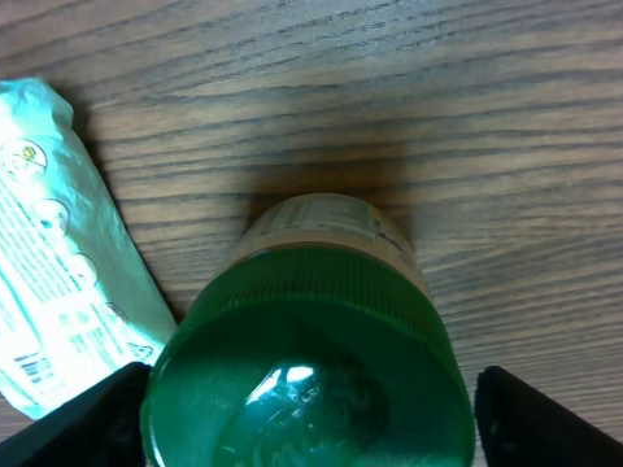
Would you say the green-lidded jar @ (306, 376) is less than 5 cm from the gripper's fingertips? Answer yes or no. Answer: yes
